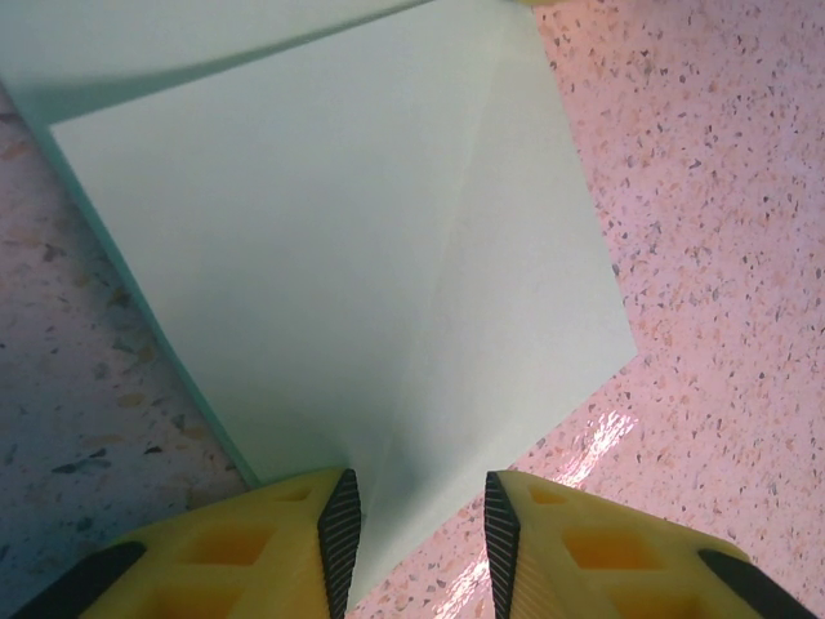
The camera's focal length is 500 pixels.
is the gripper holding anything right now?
nothing visible between the fingers
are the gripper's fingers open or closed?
open
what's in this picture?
a wrist camera view of yellow gripper fingers over pale green sheets that look like paper, lying on a speckled pinkish surface.
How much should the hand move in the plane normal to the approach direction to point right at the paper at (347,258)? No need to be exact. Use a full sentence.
Depth aside, aligning with the paper at (347,258) needs a move of 1 cm left and 4 cm up.
